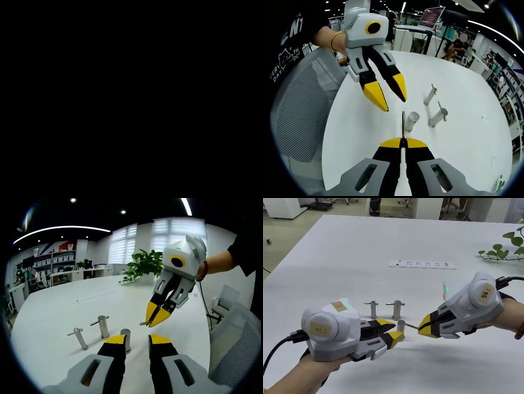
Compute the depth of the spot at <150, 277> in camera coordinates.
84.5 cm
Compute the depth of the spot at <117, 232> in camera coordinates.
343.7 cm
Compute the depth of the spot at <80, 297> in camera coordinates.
42.4 cm
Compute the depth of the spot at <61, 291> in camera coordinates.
48.9 cm
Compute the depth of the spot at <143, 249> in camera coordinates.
270.6 cm
